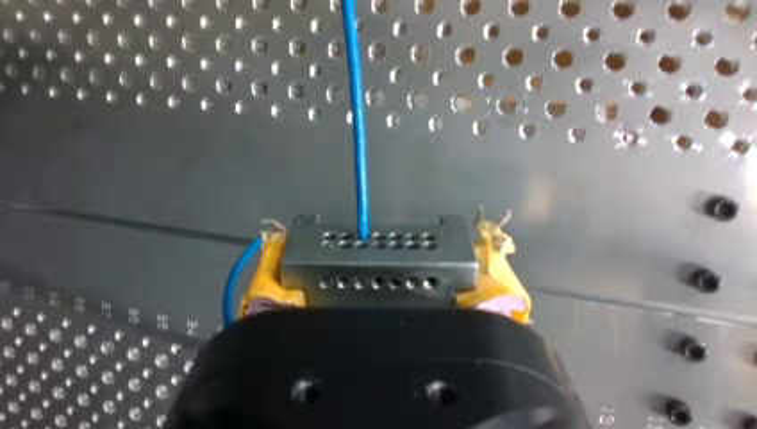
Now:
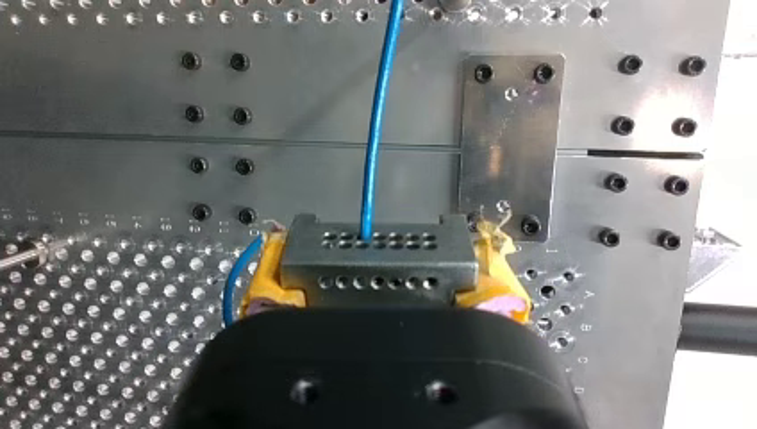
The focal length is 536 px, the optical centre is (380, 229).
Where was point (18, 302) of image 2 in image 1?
out of view
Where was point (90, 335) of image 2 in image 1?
out of view
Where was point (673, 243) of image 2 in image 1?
out of view
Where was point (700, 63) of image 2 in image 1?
out of view
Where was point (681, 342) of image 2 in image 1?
out of view
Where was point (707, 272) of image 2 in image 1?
out of view
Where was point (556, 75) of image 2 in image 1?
out of view
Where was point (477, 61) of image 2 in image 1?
out of view
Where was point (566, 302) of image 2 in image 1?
out of view
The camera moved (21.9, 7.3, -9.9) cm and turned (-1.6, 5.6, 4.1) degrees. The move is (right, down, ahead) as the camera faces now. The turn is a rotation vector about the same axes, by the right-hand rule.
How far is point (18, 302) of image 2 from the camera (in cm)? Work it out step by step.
Same point in image 1: out of view, so can't triangulate
Depth ≈ 40.6 cm
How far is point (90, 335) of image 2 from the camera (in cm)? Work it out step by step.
Same point in image 1: out of view, so can't triangulate
Depth ≈ 40.2 cm
